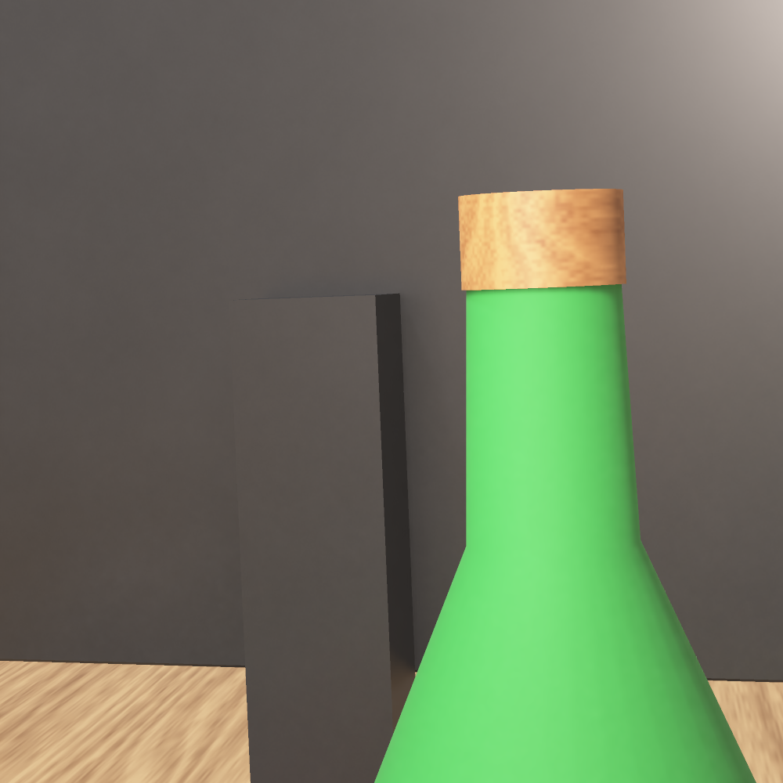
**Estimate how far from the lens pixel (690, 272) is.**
726 millimetres.

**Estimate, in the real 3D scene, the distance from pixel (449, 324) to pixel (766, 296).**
112 millimetres.

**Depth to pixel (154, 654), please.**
806 millimetres.

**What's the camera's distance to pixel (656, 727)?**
372 millimetres.

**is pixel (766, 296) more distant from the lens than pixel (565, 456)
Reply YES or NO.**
YES.

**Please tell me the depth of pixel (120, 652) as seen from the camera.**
810 millimetres.

